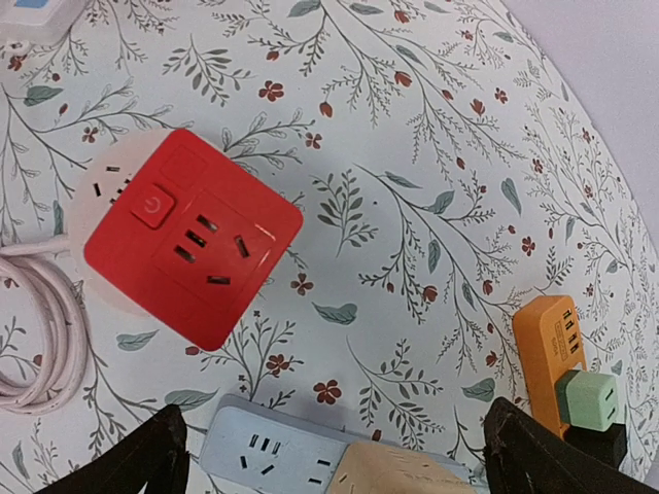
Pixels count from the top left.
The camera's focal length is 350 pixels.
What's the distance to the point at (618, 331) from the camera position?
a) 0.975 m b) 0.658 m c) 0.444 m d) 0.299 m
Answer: d) 0.299 m
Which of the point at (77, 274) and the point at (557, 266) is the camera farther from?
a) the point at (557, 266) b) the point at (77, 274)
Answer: a) the point at (557, 266)
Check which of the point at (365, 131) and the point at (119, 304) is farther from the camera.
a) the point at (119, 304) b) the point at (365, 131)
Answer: b) the point at (365, 131)
